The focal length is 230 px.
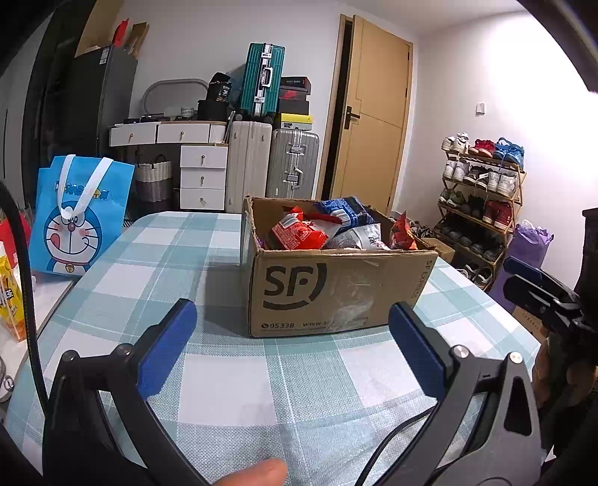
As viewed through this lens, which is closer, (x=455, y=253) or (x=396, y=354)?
(x=396, y=354)

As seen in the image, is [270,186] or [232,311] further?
[270,186]

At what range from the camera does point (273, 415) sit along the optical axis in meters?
0.160

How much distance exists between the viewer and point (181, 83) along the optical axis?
1.703 m

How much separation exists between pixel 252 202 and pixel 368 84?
3.294 m

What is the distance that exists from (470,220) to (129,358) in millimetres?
2905

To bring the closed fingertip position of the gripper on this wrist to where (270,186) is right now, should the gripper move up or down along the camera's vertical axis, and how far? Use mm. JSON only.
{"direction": "up", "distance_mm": 570}

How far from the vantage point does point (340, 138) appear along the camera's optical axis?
2842mm

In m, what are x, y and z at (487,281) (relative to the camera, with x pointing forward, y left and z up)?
(1.603, -1.882, -0.408)

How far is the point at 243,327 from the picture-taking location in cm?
26.3

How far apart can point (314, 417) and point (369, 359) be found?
103mm

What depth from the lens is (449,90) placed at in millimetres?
2150

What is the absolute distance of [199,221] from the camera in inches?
21.83

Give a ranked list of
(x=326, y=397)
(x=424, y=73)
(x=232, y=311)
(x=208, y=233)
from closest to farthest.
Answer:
(x=326, y=397) → (x=232, y=311) → (x=208, y=233) → (x=424, y=73)

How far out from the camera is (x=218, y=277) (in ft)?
1.144

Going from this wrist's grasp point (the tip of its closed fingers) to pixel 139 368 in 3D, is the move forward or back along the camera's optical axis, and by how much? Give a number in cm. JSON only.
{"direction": "back", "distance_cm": 7.8}

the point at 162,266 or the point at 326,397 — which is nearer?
the point at 326,397

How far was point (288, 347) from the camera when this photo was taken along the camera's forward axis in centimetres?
24.2

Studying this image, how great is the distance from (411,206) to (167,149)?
11.301ft

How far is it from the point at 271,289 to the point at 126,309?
208mm

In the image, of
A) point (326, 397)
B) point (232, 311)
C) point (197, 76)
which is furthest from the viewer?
point (197, 76)

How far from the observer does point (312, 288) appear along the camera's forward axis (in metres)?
0.229

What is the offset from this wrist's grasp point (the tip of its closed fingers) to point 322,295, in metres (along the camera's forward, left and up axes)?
(0.106, -0.032, -0.024)

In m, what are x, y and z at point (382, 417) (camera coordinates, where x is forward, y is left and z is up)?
(0.161, -0.088, -0.174)

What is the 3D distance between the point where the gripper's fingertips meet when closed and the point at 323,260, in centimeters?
9.4

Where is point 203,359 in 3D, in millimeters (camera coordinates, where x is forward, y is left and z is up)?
(206, 93, -126)

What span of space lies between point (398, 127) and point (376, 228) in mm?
3626
